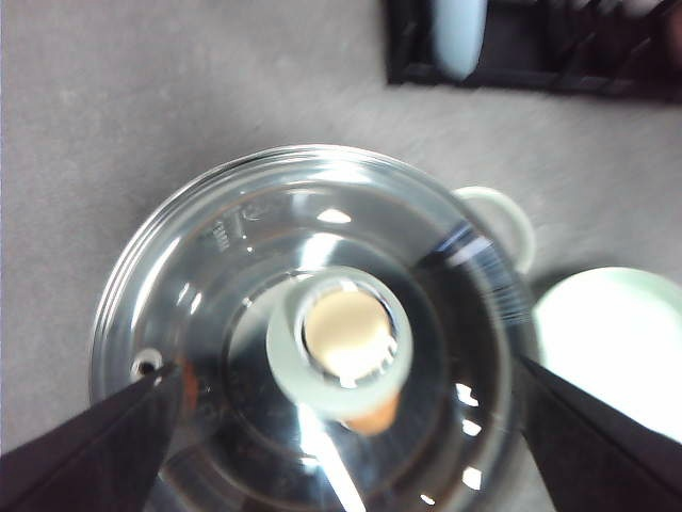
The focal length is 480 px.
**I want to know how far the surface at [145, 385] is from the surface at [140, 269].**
roughly 17.2 centimeters

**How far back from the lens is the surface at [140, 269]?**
roughly 26.4 centimeters

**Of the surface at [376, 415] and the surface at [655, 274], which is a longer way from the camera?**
the surface at [655, 274]

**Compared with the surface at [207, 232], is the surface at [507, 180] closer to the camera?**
no

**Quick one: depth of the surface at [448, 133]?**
roughly 48.1 centimeters

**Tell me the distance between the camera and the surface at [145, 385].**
roughly 10.9 centimeters

